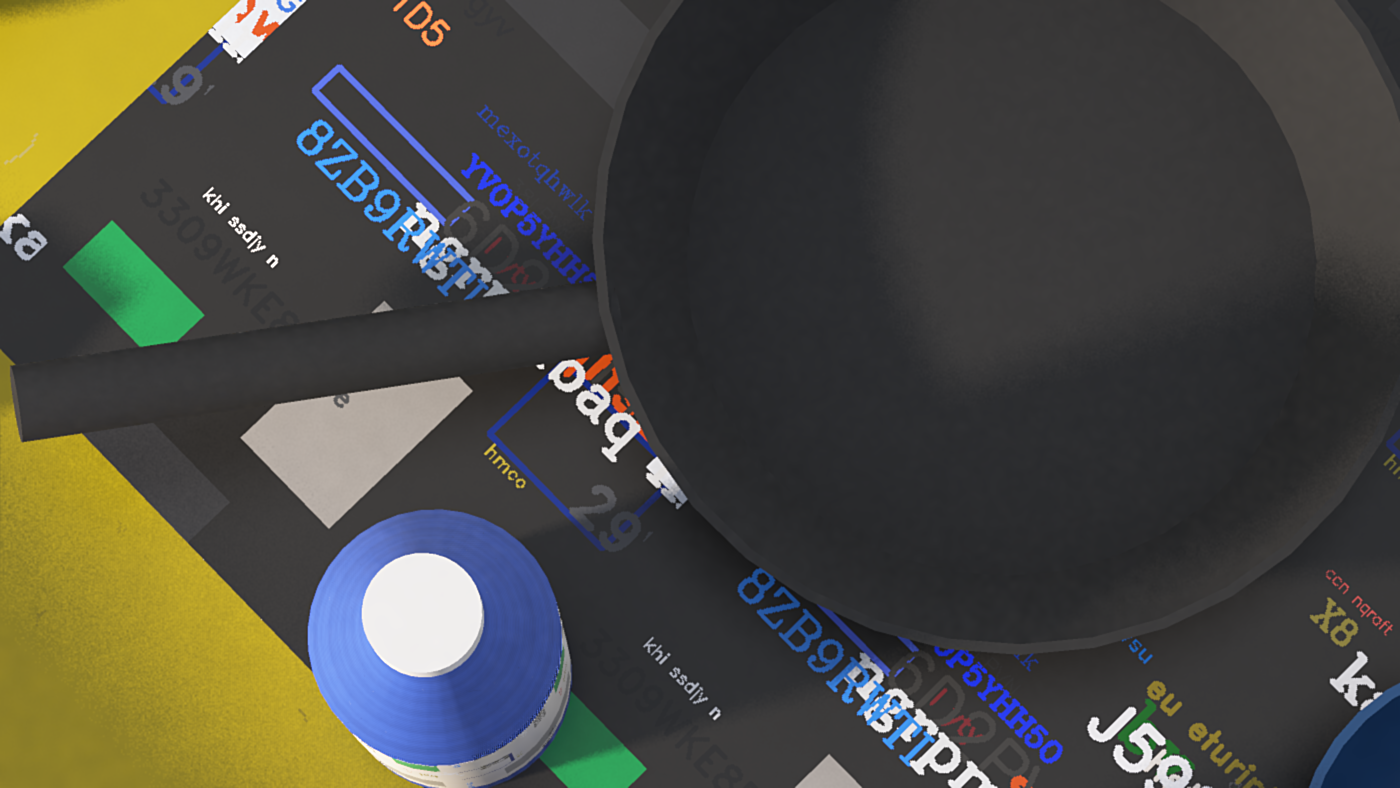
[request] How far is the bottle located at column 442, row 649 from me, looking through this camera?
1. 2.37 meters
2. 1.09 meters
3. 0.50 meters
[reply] 2
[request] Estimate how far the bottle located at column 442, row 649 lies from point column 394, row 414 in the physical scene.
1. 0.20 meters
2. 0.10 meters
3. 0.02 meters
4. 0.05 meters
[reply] 1
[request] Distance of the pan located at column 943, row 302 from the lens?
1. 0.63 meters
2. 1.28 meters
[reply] 2
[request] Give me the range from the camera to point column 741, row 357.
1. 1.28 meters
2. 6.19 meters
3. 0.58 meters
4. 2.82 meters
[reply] 1
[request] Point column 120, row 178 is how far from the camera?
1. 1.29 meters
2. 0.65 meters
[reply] 1
